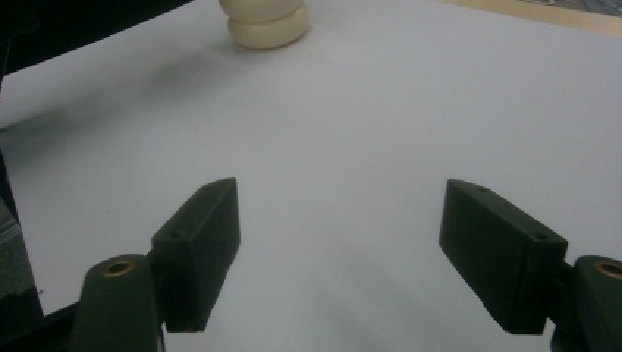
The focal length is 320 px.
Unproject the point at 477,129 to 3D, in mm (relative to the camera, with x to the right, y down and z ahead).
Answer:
(135, -37, 257)

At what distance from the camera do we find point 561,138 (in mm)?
240

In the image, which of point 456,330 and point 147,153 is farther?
point 147,153

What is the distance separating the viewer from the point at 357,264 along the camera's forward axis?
19.4 cm

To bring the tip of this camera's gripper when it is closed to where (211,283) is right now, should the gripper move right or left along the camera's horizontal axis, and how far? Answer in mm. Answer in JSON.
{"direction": "left", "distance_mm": 33}

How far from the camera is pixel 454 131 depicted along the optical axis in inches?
10.20

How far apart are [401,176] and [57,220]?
0.877ft

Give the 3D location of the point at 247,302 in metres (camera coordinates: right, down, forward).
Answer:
(-0.037, 0.075, 0.187)

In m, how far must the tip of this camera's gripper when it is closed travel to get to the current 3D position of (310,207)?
0.116

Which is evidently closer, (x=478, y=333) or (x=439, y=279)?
(x=478, y=333)

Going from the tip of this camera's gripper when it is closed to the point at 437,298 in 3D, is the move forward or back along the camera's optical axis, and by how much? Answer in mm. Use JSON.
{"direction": "forward", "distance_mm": 63}

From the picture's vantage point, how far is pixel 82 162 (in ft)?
0.956

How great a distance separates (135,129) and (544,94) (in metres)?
0.379

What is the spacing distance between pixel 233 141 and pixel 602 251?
0.874 feet

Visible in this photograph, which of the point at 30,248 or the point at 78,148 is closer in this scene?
the point at 30,248

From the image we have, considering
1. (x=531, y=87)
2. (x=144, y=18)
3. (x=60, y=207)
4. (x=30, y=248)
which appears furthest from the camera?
(x=144, y=18)

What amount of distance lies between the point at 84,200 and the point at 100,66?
0.244 metres

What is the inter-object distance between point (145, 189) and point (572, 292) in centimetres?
26.9

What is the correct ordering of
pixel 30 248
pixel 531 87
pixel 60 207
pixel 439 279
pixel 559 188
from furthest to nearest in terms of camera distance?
pixel 531 87
pixel 60 207
pixel 30 248
pixel 559 188
pixel 439 279

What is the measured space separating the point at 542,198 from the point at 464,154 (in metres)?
0.058

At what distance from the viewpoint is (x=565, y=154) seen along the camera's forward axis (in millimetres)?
230

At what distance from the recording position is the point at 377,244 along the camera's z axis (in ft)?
0.661

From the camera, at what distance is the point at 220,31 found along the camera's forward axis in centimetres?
44.1

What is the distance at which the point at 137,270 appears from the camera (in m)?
0.064

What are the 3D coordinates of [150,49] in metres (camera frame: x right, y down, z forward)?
(-0.218, -0.173, 0.433)

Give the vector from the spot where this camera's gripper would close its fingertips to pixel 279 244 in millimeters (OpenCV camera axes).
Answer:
(-29, 38, 98)

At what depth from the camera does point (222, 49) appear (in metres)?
0.405
